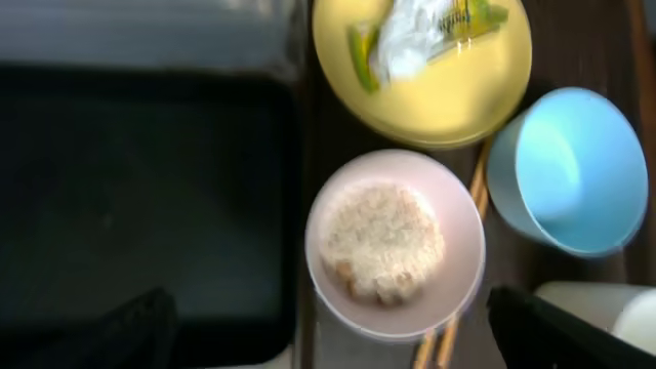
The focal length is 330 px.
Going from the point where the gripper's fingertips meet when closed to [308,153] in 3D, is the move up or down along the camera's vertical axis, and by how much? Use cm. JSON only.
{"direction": "up", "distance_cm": 5.9}

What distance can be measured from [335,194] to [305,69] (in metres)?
0.108

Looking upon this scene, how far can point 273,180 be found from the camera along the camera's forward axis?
0.255 m

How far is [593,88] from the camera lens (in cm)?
30.9

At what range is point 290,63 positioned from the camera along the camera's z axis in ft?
0.875

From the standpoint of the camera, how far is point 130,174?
240 millimetres

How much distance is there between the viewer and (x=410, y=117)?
27.4 cm

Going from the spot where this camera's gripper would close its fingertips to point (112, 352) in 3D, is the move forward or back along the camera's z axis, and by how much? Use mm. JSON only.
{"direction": "back", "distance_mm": 24}

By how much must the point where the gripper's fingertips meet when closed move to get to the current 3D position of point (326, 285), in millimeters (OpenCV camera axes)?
(-2, 35, 134)

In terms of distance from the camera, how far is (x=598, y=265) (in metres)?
0.287

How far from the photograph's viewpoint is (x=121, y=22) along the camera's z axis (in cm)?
25.3

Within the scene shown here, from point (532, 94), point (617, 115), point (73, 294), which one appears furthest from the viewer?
point (532, 94)

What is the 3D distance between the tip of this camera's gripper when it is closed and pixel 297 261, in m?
0.156

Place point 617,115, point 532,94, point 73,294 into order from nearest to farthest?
1. point 73,294
2. point 617,115
3. point 532,94

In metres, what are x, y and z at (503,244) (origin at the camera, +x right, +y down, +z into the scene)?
(0.145, 0.049, 0.277)

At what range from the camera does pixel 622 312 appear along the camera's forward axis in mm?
197

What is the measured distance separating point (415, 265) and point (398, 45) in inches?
6.51

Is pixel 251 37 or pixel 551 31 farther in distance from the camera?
pixel 551 31

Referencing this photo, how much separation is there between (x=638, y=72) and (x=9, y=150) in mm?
533

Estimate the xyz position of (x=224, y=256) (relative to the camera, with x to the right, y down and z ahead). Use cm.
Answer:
(-7.7, 5.2, 24.3)

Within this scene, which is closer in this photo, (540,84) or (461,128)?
(461,128)

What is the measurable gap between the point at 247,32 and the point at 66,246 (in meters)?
0.205

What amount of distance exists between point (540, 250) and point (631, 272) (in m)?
0.087

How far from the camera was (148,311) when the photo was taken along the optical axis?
0.084 meters

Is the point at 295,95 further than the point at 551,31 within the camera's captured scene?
No

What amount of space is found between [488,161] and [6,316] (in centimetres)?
36.5

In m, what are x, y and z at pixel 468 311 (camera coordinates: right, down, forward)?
(0.110, 0.101, 0.265)
